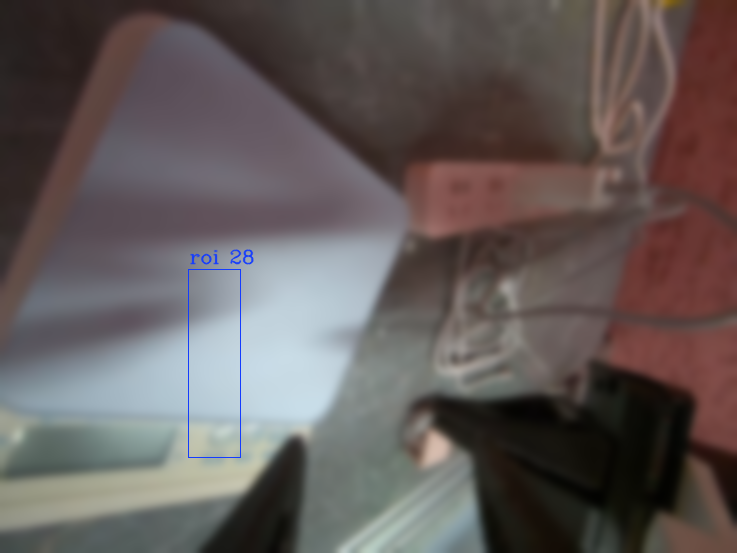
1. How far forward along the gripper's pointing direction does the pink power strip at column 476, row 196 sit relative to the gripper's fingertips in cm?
about 15.8 centimeters
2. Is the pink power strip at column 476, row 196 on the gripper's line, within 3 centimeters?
no
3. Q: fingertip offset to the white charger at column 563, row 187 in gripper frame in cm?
12.1 centimeters to the right, then 4.1 centimeters up, then 15.5 centimeters forward
